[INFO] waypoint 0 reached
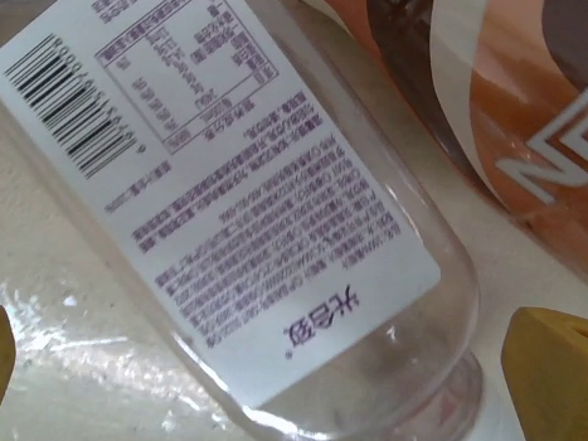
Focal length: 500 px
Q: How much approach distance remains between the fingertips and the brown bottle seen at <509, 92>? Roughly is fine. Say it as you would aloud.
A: Two centimetres.
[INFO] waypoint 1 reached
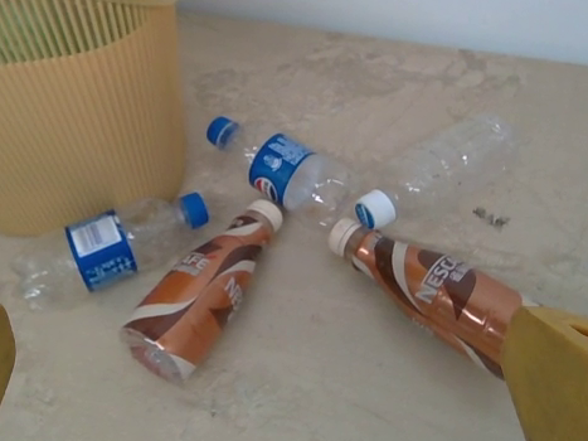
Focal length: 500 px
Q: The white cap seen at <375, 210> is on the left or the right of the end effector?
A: Right.
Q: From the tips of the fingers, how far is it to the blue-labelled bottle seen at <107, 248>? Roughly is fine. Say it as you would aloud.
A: Thirty-one centimetres.
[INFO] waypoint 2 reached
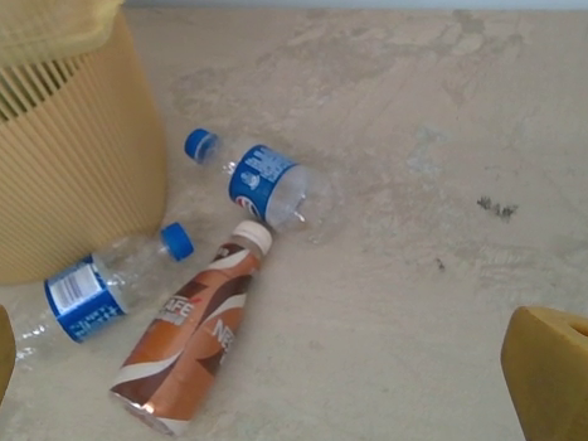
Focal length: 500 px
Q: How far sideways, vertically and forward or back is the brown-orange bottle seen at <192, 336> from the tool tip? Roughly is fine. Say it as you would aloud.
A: Four centimetres to the left, nineteen centimetres down and seventeen centimetres forward.
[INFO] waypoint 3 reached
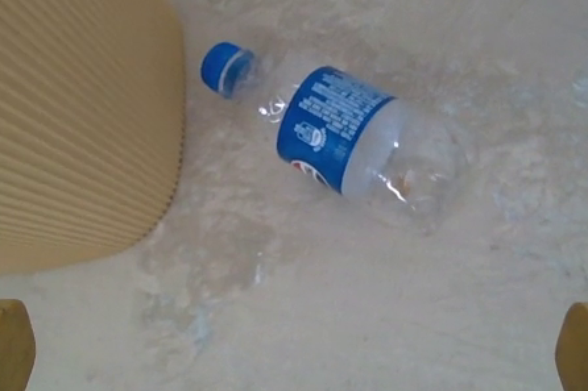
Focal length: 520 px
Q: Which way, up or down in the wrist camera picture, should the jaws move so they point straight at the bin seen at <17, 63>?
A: Up.
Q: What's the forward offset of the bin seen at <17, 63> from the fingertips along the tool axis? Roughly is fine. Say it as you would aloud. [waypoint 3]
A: Eleven centimetres.
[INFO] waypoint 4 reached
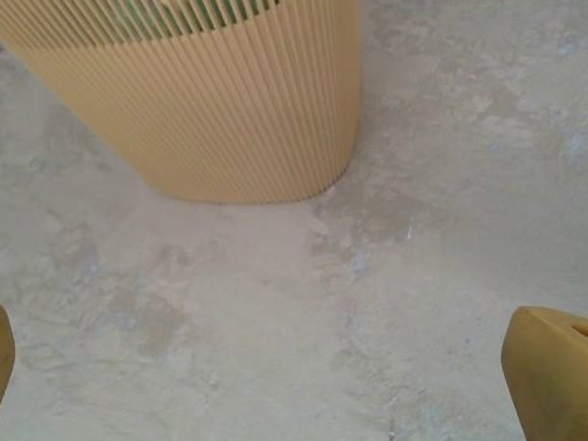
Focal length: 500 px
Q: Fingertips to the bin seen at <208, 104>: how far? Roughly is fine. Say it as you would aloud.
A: Twenty-two centimetres.
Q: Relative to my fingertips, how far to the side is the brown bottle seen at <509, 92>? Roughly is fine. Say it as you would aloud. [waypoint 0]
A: Five centimetres to the right.
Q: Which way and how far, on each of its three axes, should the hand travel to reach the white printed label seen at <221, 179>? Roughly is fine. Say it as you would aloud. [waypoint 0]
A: One centimetre to the left, two centimetres up and two centimetres forward.
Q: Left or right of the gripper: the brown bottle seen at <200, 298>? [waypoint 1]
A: Left.
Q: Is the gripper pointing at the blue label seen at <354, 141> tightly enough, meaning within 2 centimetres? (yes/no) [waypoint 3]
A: No.
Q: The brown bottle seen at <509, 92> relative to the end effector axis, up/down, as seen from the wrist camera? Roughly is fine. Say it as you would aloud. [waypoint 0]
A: Four centimetres up.
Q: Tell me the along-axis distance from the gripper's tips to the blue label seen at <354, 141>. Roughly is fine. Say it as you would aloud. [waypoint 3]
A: Fifteen centimetres.
